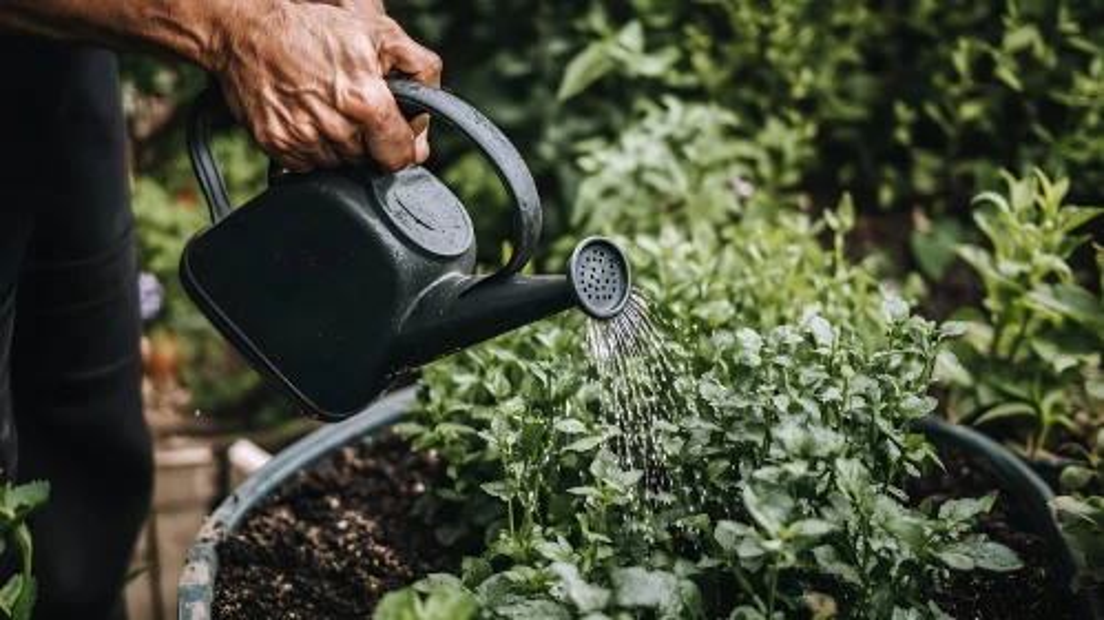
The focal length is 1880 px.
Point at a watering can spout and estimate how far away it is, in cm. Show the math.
Position in the image: (514, 304)
Edge pixels: (397, 339), (627, 269)
Size in pixels = sqrt((627 - 397)**2 + (339 - 269)**2) = 240 px
True size ~ 19.1 cm
Depth = focal length * true size / size in pixels = 1880 * 19.1 / 240 = 149.6 cm
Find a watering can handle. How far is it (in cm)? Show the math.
Position in the image: (405, 102)
Edge pixels: (189, 129), (529, 173)
Size in pixels = sqrt((529 - 189)**2 + (173 - 129)**2) = 343 px
True size ~ 26.6 cm
Depth = focal length * true size / size in pixels = 1880 * 26.6 / 343 = 145.8 cm
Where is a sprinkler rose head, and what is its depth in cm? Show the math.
Position in the image: (600, 277)
Edge pixels: (591, 238), (607, 317)
Size in pixels = sqrt((607 - 591)**2 + (317 - 238)**2) = 81 px
True size ~ 6.3 cm
Depth = focal length * true size / size in pixels = 1880 * 6.3 / 81 = 146.2 cm
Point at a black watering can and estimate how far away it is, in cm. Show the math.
Position in the image: (375, 266)
Edge pixels: (180, 271), (627, 262)
Size in pixels = sqrt((627 - 180)**2 + (271 - 262)**2) = 447 px
True size ~ 36.7 cm
Depth = focal length * true size / size in pixels = 1880 * 36.7 / 447 = 154.4 cm
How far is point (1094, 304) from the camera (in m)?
1.942
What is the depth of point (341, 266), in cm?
153.8
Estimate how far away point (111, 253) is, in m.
1.910
